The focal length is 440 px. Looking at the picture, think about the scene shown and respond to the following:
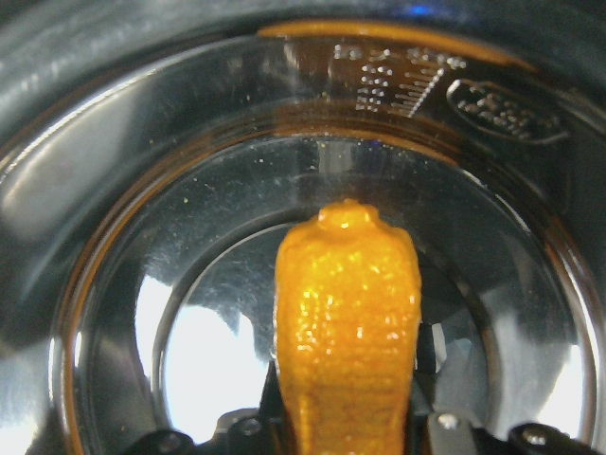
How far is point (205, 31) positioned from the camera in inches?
3.62

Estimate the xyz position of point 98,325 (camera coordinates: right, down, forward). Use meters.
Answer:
(-0.079, 0.038, 0.163)

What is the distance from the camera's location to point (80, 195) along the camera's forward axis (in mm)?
130

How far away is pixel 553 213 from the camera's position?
135 millimetres

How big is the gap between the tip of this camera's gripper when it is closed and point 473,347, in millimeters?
56

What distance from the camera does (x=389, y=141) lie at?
0.149 m

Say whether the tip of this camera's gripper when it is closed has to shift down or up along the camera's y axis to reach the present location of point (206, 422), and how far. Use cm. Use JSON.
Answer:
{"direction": "down", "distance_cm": 1.9}

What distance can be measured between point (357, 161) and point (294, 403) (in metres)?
0.083

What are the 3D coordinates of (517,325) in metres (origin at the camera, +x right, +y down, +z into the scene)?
(0.077, 0.037, 0.161)

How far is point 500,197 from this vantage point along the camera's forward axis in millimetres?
146

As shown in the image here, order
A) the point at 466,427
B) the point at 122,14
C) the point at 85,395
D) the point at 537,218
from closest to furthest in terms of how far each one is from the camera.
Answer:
the point at 122,14, the point at 466,427, the point at 537,218, the point at 85,395

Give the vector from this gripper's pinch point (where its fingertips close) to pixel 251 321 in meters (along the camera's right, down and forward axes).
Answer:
(-0.034, -0.021, 0.015)

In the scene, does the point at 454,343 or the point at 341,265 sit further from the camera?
the point at 454,343

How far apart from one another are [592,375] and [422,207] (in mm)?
82

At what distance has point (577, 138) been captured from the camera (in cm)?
10.5

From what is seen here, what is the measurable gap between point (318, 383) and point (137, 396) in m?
0.090

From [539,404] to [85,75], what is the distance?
0.178 m

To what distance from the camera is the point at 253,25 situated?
9.2 centimetres

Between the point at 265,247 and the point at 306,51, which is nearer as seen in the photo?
the point at 306,51

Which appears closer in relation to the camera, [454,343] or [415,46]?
[415,46]

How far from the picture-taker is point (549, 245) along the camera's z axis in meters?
0.144

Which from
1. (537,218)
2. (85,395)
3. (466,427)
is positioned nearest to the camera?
(466,427)

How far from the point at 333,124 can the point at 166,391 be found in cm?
12.4

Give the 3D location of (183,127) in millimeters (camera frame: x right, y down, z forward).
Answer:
(-37, -29, 129)

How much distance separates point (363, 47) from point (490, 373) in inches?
5.23

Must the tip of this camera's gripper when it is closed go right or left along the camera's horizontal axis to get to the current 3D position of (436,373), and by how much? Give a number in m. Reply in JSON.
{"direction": "right", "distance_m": 0.039}

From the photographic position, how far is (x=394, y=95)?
12.3 cm
